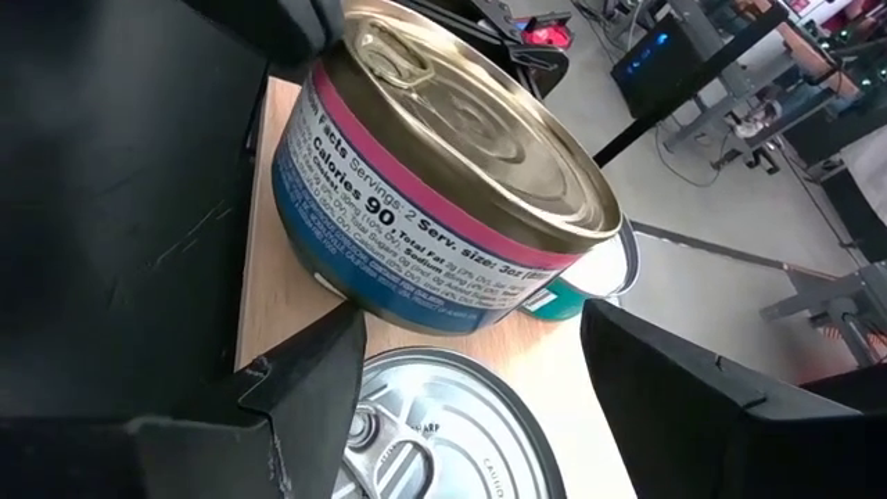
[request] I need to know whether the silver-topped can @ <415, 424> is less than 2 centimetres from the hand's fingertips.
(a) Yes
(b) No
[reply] b
